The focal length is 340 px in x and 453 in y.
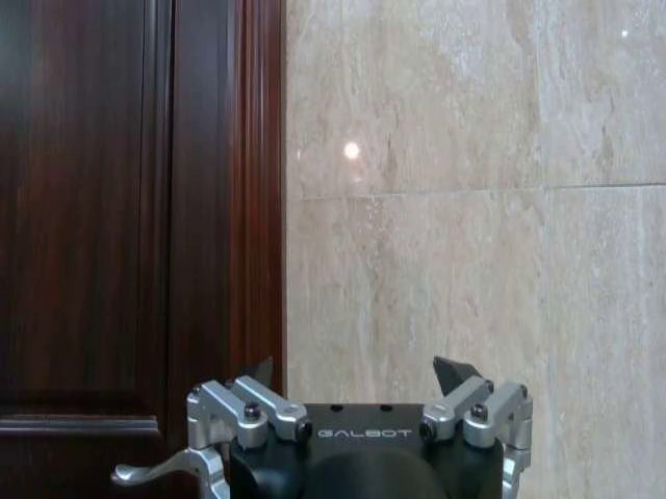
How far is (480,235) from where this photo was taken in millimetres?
319

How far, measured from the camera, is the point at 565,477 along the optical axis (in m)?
0.30

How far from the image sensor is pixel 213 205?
449mm

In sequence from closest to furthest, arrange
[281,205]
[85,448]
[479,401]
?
[479,401], [281,205], [85,448]

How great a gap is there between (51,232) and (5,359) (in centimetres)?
14.7

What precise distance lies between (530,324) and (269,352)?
0.24m

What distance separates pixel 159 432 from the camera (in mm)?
437

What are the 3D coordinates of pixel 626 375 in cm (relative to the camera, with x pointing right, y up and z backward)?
(26.0, -8.1, -29.8)

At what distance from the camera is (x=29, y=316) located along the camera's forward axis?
0.47 m

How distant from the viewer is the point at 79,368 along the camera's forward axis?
0.46 metres

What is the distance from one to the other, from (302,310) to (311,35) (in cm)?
21.4

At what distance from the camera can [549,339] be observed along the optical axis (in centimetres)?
30.7

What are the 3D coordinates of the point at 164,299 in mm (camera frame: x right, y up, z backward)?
(-231, -45, -449)

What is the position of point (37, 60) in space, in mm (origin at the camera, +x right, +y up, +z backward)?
(-438, 214, -488)

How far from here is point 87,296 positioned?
1.511 ft

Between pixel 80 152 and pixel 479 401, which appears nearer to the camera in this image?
pixel 479 401

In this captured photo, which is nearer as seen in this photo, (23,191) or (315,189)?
(315,189)

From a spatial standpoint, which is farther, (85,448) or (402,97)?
(85,448)

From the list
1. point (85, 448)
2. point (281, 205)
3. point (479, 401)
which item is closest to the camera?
point (479, 401)

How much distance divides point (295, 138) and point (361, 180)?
7.6cm

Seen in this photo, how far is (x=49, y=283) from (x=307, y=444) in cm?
52.5

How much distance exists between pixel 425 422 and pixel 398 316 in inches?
7.83

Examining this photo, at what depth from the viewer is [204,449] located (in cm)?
15.1
